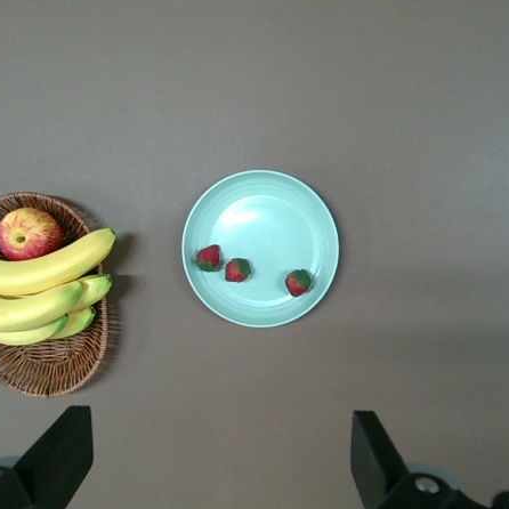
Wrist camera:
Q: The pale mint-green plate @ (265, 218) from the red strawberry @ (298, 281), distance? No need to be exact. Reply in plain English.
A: The distance of the pale mint-green plate @ (265, 218) from the red strawberry @ (298, 281) is about 9 cm.
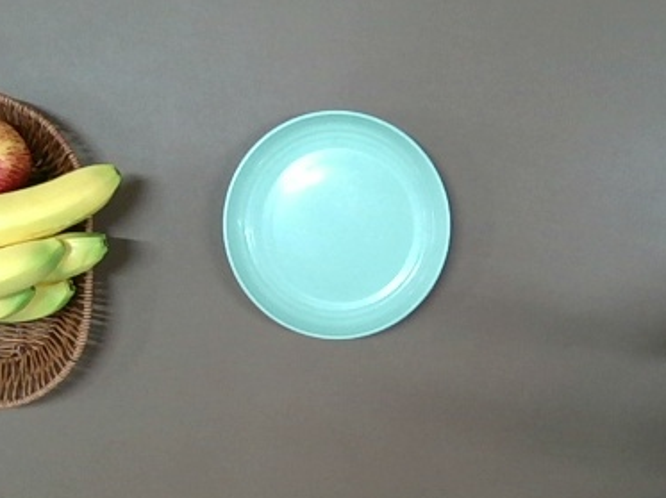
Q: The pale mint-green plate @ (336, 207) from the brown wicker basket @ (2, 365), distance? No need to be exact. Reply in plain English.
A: The distance of the pale mint-green plate @ (336, 207) from the brown wicker basket @ (2, 365) is about 35 cm.
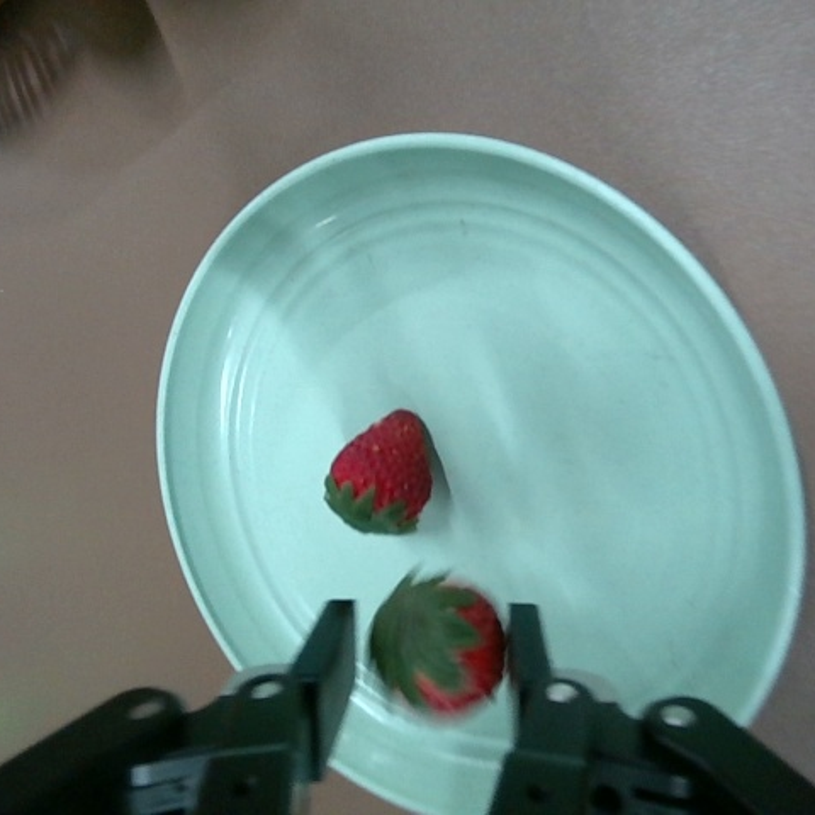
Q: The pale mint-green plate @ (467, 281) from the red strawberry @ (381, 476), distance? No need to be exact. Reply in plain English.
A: The distance of the pale mint-green plate @ (467, 281) from the red strawberry @ (381, 476) is about 6 cm.
